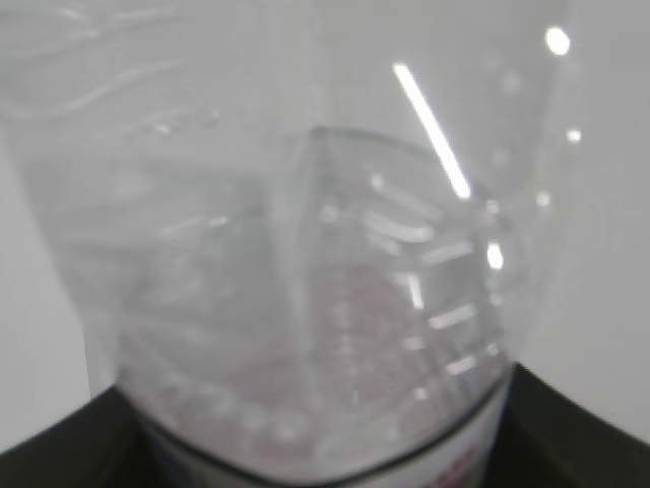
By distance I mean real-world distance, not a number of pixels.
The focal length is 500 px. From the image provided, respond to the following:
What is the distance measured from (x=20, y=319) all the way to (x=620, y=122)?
1.417 ft

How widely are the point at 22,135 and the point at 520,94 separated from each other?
0.363 m

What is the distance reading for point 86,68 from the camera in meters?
0.388

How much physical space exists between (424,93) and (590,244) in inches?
6.21

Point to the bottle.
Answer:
[306, 255]

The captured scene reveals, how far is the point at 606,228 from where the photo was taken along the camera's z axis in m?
0.346

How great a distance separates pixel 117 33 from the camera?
397 millimetres

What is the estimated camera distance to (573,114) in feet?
1.197

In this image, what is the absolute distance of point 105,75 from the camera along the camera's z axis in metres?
0.390

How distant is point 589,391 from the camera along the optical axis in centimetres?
33.9

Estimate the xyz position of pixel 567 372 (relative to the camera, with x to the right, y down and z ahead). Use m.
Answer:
(0.168, 0.103, 0.351)

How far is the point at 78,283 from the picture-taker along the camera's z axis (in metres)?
0.405

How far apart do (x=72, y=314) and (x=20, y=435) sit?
9.8cm

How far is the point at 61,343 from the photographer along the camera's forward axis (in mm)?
382

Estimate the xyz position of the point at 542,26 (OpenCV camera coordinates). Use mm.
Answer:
(160, -147, 372)
